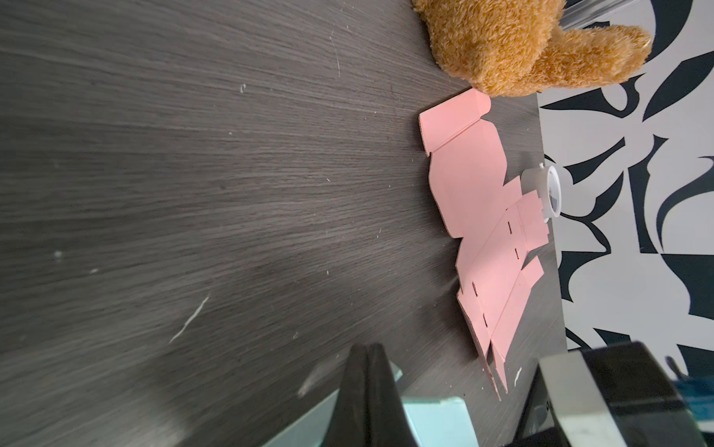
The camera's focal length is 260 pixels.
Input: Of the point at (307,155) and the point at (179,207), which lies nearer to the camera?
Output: The point at (179,207).
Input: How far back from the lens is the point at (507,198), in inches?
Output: 15.5 in.
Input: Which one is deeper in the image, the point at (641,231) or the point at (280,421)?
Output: The point at (641,231).
